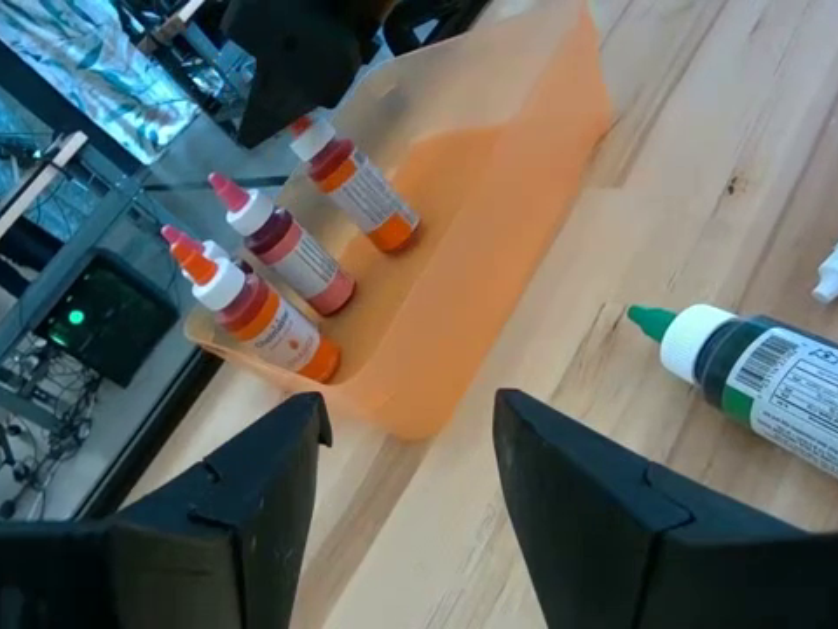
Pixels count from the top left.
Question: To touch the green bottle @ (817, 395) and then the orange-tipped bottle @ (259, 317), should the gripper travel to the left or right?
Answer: left

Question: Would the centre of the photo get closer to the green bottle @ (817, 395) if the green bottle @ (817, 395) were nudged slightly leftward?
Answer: yes

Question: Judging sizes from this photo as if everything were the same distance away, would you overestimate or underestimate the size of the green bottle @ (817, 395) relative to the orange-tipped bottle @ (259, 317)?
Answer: overestimate

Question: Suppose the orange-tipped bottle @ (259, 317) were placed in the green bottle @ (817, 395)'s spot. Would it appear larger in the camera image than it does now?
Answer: yes

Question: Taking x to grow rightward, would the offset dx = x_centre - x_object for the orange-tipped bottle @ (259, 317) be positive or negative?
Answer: positive

